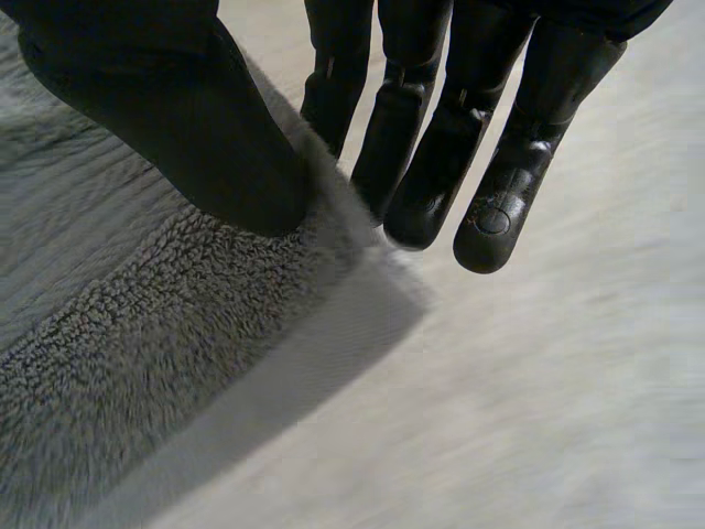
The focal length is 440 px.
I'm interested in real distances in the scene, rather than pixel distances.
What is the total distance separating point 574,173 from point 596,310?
0.157m

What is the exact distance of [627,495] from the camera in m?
0.477

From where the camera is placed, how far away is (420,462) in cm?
49.0

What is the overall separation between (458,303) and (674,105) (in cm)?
33.5

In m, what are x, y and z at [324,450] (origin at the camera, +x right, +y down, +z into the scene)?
(-0.028, 0.220, 0.503)

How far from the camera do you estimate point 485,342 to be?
487mm

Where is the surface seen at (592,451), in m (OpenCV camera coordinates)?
(0.273, 0.213, 0.481)

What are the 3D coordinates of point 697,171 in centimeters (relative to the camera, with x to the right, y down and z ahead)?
(39.7, -10.2, 48.9)

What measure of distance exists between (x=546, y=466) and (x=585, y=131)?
15.02 inches

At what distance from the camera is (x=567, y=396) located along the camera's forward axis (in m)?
0.485

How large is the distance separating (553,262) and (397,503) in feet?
1.067

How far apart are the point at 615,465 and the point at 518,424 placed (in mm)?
116

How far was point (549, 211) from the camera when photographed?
1.613 feet

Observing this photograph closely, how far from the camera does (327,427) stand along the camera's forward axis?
0.505 metres

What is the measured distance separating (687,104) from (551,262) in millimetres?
240

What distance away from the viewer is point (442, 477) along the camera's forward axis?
48.7cm

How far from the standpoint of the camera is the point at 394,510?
19.27 inches

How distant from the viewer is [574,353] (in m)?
0.487
